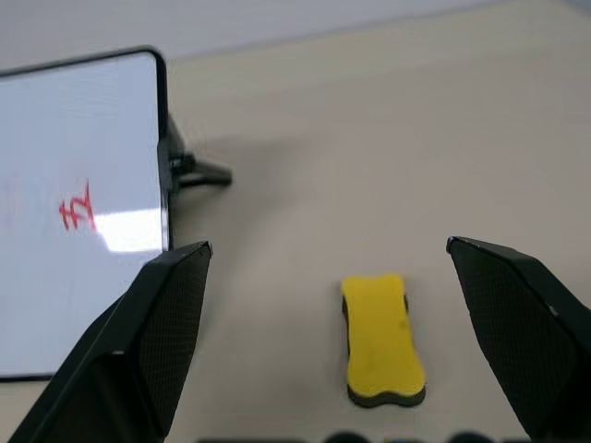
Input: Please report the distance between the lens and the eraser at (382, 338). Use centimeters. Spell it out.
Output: Nineteen centimetres.
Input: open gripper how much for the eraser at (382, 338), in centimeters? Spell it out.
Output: Three centimetres.
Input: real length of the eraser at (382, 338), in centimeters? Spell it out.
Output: Seven centimetres.
